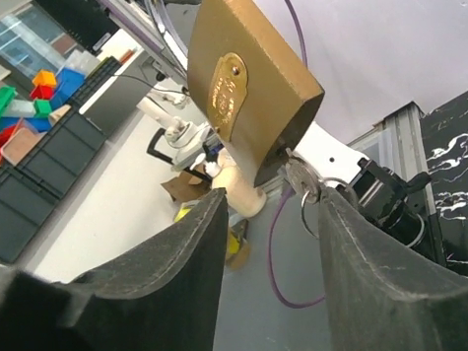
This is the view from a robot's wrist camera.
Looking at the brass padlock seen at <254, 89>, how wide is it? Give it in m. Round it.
0.05 metres
